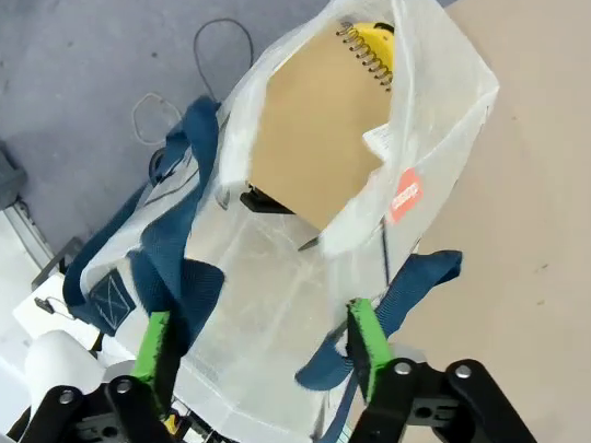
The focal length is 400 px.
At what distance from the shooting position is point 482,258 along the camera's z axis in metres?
0.442

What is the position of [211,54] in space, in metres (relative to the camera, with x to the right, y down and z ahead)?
(-0.300, -0.611, 1.335)

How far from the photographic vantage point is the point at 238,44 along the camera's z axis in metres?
1.286

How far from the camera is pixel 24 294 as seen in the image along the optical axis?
208.2 cm

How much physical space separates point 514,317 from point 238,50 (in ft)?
3.980

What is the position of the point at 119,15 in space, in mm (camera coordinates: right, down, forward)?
(-712, -847, 1362)

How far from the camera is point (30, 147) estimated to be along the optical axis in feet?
6.245

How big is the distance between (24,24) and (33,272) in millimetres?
1555

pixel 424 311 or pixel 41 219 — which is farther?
pixel 41 219

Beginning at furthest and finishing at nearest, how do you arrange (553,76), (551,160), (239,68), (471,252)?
(239,68)
(471,252)
(551,160)
(553,76)

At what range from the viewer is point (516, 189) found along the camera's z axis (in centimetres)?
39.0

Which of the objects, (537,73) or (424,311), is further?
(424,311)

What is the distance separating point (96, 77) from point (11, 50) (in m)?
0.724

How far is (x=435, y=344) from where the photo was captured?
52.7cm

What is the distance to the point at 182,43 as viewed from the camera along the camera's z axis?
4.422ft

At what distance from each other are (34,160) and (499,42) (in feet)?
7.740

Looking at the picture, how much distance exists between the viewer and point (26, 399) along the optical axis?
2.845 feet
